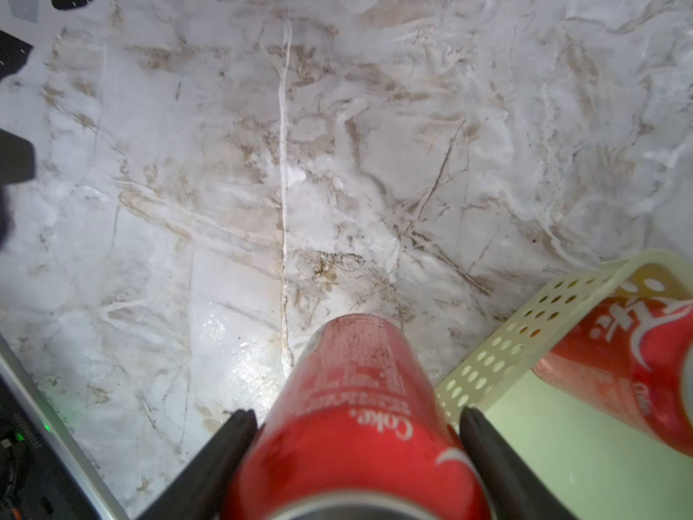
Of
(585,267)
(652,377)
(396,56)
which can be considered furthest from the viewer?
(396,56)

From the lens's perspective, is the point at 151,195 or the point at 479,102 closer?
the point at 479,102

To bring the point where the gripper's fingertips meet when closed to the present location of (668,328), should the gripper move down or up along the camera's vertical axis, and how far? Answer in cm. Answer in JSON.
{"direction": "up", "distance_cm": 2.2}

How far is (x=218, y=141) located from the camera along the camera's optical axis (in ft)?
0.868

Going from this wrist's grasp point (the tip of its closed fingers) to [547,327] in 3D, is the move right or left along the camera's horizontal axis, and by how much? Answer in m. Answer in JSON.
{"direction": "right", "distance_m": 0.111}

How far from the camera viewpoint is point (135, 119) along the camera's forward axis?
274 mm

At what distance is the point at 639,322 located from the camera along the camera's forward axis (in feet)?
0.443

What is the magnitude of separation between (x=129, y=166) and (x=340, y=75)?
204 millimetres

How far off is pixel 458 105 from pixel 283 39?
0.546 feet

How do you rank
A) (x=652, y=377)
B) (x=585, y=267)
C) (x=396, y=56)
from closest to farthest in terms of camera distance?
(x=652, y=377) < (x=585, y=267) < (x=396, y=56)

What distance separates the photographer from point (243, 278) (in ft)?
0.830

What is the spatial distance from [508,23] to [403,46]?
0.093 m

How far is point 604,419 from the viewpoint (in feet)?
0.699

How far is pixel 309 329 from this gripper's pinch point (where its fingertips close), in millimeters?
153

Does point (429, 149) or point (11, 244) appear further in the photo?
point (11, 244)

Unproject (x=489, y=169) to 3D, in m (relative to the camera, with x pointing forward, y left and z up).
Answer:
(0.240, -0.120, 0.071)

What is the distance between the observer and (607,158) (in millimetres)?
231

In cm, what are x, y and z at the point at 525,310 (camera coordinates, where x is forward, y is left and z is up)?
(21.1, -13.3, -3.5)

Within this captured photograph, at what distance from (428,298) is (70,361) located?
1.017ft

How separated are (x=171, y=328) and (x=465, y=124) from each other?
29.8 cm

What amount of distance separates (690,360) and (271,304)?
0.245 meters

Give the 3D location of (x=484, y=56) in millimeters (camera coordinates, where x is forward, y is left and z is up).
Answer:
(247, -121, 165)

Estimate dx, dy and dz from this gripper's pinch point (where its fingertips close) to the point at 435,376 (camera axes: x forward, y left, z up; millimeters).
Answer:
(136, -68, -37)

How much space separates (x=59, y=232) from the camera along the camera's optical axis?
0.893 feet

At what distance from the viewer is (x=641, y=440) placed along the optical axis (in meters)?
0.210

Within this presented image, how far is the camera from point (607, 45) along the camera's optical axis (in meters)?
0.238

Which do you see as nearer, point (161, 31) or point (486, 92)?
point (486, 92)
